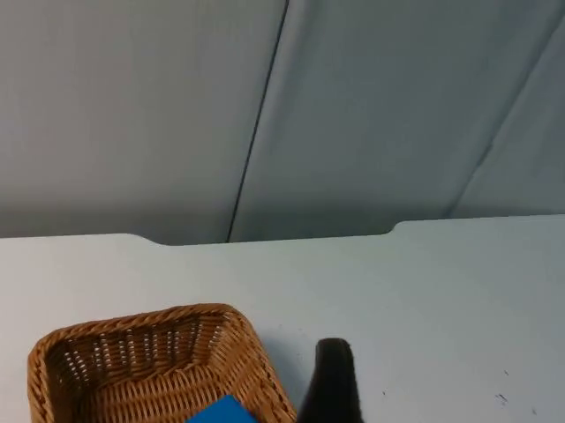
[INFO] 3D distance between the basket located at <133, 352> and the point at <284, 267>: 26 centimetres
[INFO] 3D distance between the point at <443, 314> and the point at <165, 238>: 40 centimetres
[INFO] 3D distance between the point at <106, 265> and the point at <451, 258>: 51 centimetres
[INFO] 3D distance between the point at <385, 185> and the point at <230, 160>: 27 centimetres
[INFO] viewer distance to the basket located at <133, 352>: 52 centimetres
[INFO] the point at <385, 185> observed depth: 87 centimetres
